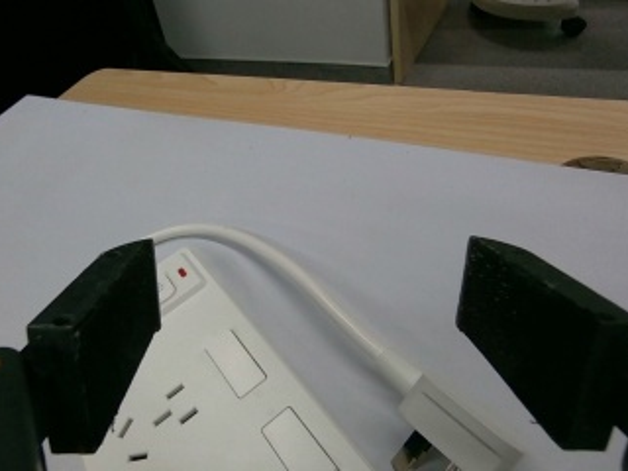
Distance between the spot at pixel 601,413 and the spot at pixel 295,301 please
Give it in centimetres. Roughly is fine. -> about 16 cm
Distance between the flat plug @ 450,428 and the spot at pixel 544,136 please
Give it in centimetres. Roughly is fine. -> about 23 cm
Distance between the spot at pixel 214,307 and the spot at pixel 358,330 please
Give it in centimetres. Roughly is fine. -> about 7 cm
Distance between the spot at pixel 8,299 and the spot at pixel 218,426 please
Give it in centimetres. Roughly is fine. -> about 19 cm
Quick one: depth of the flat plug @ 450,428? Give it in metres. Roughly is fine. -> about 0.14 m
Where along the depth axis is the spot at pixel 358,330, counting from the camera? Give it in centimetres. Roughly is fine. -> about 18 cm
